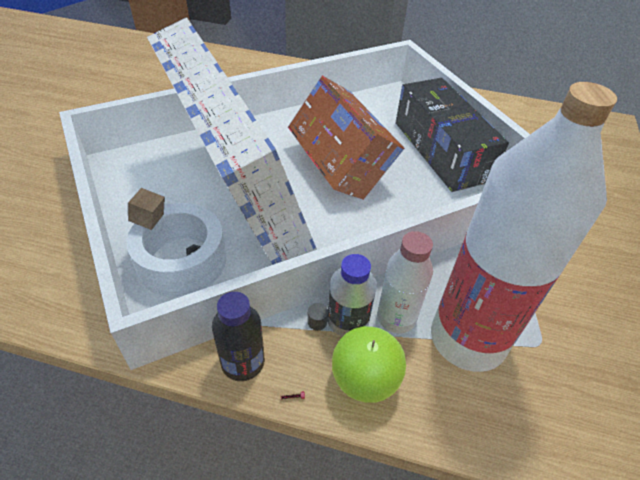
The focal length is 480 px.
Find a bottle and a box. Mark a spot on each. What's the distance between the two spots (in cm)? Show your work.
Bottle: at (524, 231), depth ≈ 36.9 cm
Box: at (344, 139), depth ≈ 65.4 cm
Difference in the image plane ≈ 17.9 cm
Depth difference = 65.4 - 36.9 = 28.5 cm
Total distance = √(difference in the image plane² + depth difference²) = √(17.9² + 28.5²) = 33.7 cm
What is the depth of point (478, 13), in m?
2.785
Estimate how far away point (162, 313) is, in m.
0.473
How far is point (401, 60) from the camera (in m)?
0.890
